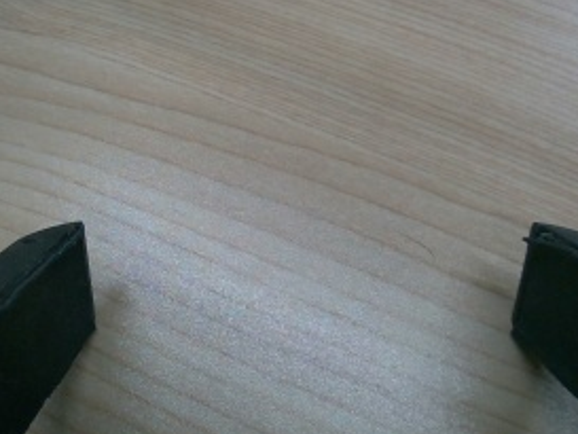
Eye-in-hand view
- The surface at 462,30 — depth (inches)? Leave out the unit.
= 5.4
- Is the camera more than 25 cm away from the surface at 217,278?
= No
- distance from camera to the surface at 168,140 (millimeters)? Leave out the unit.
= 116
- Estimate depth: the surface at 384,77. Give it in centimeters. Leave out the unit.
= 12.9
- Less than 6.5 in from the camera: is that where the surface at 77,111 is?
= Yes
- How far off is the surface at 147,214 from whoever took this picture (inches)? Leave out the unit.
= 4.2
